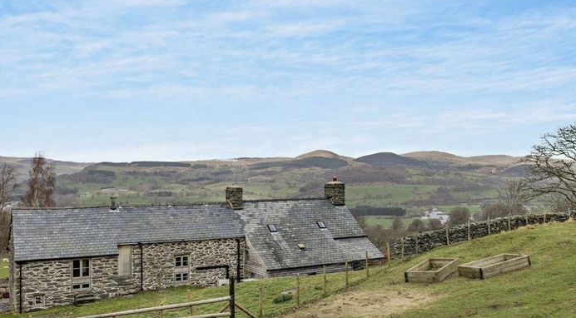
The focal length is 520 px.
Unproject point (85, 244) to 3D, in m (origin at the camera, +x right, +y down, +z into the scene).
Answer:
(-13.13, 5.53, 33.46)

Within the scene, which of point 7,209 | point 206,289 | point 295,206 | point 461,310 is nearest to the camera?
point 461,310

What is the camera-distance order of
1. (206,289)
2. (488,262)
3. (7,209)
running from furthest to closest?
(7,209) → (206,289) → (488,262)

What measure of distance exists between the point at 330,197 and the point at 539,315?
26.9 m

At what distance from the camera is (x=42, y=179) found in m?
63.9

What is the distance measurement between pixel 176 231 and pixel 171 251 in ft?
4.88

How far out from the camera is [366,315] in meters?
20.5

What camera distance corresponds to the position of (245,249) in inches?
1486

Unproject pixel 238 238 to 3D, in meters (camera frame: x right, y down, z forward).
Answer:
(-3.58, 5.74, 37.58)

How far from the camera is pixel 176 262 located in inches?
1409

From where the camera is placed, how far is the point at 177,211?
3866cm

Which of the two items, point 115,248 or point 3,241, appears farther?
point 3,241

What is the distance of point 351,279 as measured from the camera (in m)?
28.6

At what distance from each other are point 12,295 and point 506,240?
3105cm

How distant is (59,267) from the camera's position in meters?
32.1

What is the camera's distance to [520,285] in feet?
72.9

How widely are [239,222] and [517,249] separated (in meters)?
19.0

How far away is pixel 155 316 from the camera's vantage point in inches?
978

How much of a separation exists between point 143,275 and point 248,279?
23.1ft

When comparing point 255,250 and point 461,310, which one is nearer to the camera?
point 461,310

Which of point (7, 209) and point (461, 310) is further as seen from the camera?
point (7, 209)

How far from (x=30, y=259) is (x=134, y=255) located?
6357mm

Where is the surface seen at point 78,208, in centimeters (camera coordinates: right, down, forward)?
(-1466, 347, 3620)
